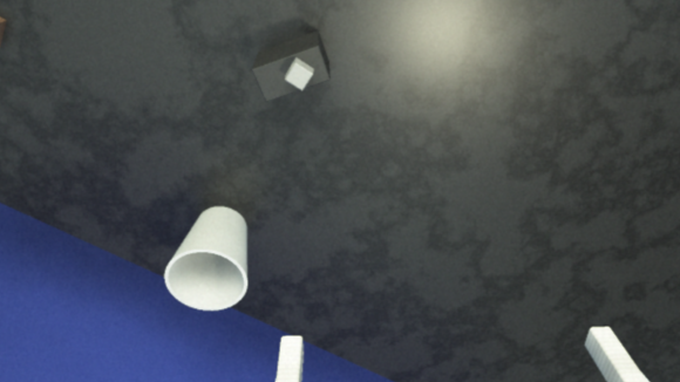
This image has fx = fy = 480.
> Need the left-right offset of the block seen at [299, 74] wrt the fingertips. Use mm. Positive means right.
-60
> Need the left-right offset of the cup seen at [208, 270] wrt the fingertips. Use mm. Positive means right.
-177
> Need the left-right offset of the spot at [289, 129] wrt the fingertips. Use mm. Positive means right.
-79
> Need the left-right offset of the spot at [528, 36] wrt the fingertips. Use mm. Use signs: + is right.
154
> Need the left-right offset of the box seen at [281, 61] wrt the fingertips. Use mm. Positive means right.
-75
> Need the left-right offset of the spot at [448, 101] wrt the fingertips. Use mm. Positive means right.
85
